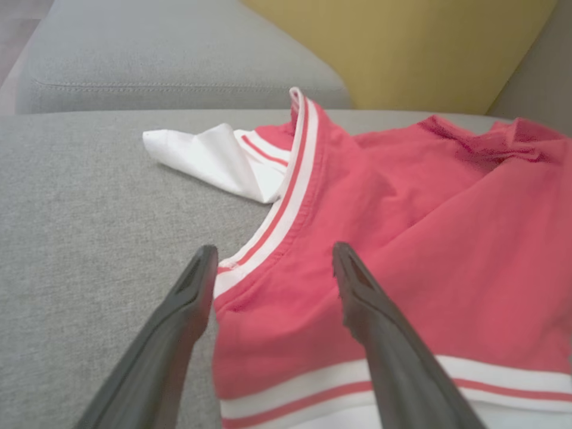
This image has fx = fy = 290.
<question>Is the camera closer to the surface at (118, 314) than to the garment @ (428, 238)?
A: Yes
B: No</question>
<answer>A</answer>
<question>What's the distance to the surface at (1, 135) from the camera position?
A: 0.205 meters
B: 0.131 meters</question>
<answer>A</answer>
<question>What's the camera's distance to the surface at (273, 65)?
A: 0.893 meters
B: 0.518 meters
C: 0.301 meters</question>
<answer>B</answer>
